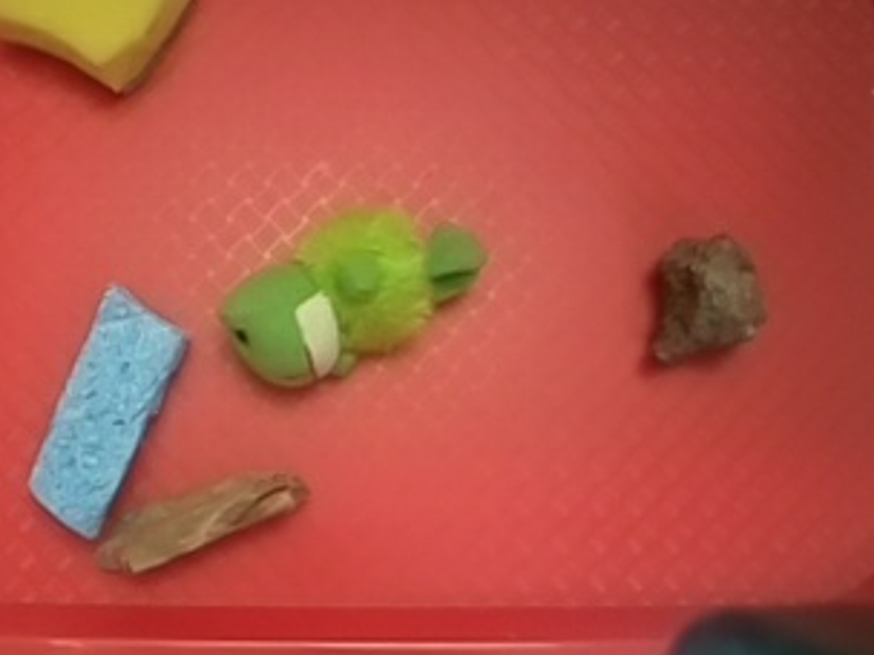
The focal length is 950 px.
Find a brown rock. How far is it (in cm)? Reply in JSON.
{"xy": [705, 300], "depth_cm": 27.1}
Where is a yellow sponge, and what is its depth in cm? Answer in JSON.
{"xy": [84, 7], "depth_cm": 26.7}
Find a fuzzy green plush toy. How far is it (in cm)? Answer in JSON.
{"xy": [340, 300], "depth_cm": 25.7}
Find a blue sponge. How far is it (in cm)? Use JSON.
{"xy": [110, 409], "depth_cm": 26.7}
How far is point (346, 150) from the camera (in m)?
0.290
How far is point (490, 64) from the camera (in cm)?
29.3
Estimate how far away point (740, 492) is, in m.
0.284
